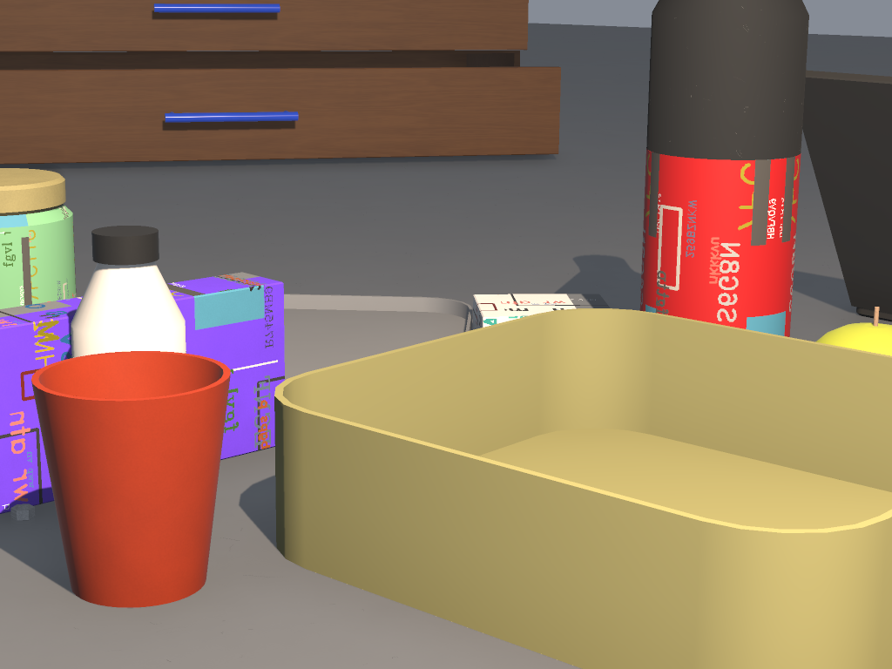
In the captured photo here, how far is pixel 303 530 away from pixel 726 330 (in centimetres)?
27.7

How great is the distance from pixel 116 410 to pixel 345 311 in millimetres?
576

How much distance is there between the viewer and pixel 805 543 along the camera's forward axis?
1.870 feet

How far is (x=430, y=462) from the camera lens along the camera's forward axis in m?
0.663

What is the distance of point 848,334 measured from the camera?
0.866m

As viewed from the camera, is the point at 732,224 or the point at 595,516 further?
the point at 732,224

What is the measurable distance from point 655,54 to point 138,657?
0.470 m

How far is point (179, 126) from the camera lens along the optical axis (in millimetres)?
1985

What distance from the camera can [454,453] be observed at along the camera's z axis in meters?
0.654

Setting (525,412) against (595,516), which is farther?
(525,412)

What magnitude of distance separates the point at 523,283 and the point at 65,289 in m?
0.559

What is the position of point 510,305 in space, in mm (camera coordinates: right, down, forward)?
(44, -20, 1125)

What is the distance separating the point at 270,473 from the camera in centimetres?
85.5

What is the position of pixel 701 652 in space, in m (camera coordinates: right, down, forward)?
(0.092, 0.114, 0.590)

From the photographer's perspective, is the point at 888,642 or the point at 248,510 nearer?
the point at 888,642

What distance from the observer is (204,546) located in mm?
695

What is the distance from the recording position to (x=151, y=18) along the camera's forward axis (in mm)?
2100
